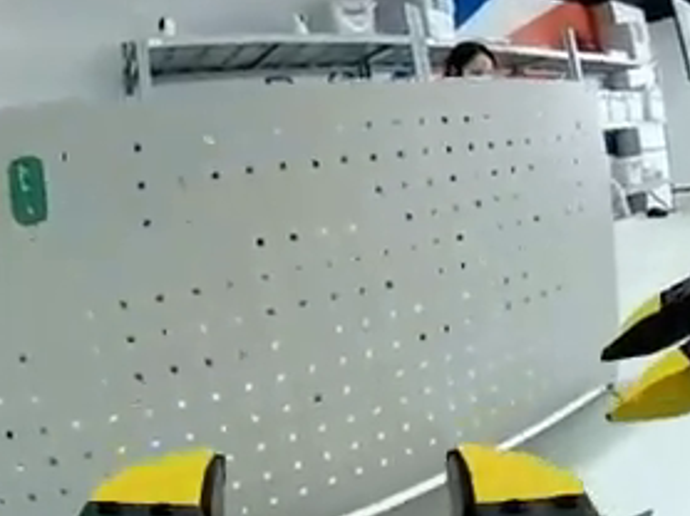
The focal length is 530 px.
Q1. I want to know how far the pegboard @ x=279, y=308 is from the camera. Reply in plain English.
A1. The camera is 37.9cm from the pegboard @ x=279, y=308.

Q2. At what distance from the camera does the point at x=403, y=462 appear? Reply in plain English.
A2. 44.1cm, roughly.

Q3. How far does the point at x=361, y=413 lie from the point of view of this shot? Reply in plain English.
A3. It's 41.6cm away.

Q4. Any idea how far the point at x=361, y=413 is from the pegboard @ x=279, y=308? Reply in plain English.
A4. Somewhere around 11.5cm.

